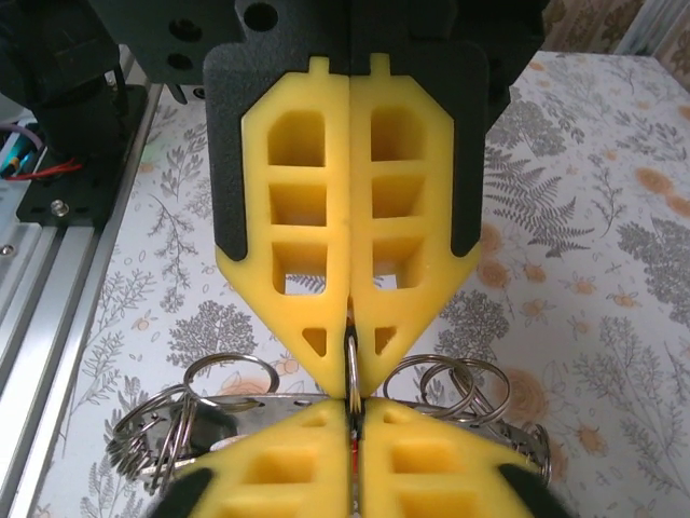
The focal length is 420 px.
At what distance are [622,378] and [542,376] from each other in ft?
0.210

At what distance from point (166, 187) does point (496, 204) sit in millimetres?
319

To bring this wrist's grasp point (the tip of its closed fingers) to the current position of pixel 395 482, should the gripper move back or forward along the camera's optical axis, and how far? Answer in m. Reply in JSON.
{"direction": "back", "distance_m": 0.034}

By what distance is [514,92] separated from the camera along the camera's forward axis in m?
0.547

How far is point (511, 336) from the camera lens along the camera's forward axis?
13.08 inches

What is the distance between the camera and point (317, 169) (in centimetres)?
8.0

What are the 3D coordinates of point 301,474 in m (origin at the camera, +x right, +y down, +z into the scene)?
(-0.008, 0.037, 0.073)

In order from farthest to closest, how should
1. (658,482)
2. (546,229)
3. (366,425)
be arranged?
(546,229) → (658,482) → (366,425)

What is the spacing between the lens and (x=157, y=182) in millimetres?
394

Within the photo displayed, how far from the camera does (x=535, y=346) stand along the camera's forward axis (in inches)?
12.92

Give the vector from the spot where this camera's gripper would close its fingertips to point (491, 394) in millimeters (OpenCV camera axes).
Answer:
(102, 62, 209)

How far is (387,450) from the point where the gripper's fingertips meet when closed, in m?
0.026

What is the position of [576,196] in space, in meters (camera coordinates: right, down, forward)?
(0.238, -0.064, 0.436)

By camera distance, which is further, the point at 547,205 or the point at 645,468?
the point at 547,205

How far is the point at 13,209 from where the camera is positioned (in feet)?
1.179

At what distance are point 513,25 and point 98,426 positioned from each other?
1.003 feet

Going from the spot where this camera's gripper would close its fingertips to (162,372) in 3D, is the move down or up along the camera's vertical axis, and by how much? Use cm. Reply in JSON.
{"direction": "down", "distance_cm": 4.3}

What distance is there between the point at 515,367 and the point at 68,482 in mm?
305

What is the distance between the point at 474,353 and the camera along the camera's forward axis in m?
0.320

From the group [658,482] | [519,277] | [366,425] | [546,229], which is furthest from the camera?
[546,229]

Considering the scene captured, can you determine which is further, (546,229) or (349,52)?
(546,229)

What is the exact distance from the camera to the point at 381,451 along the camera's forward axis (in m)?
0.068

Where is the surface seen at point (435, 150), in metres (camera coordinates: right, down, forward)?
(0.017, -0.021, 0.081)

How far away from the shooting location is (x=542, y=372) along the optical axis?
31.6cm

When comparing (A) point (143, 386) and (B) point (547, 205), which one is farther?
(B) point (547, 205)

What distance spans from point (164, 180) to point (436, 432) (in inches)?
15.31

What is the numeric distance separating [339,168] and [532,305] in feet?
1.041
